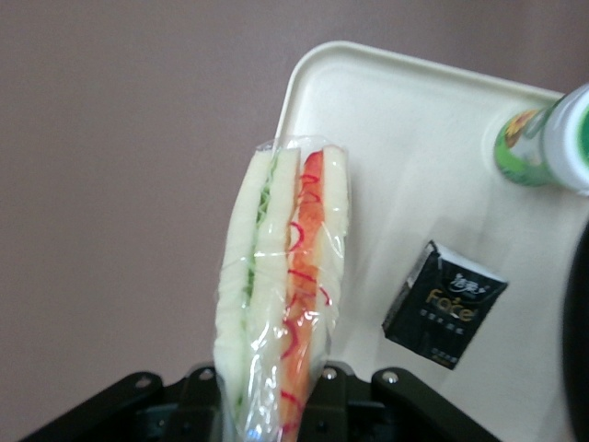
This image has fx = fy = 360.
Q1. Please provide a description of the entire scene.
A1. A black gripper is positioned at a sandwich wrapped in clear plastic, which lies partly over the edge of a white tray. The tray also holds a small black packet and a bottle with a white cap and a green label. The surface beneath is a plain greyish-brown.

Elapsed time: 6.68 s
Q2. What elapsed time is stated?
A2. 6.68 s

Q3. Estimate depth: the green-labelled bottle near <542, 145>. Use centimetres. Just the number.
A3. 18.0

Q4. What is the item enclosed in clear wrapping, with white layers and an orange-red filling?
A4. A wrapped sandwich

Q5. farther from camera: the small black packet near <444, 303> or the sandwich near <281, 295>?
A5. small black packet

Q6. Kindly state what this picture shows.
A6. The picture shows a black gripper at a plastic-wrapped sandwich beside a white tray that holds a small black packet and a bottle.

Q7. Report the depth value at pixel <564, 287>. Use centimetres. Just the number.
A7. 24.7

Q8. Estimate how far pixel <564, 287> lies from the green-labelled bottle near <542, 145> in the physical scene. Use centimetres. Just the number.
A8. 12.5

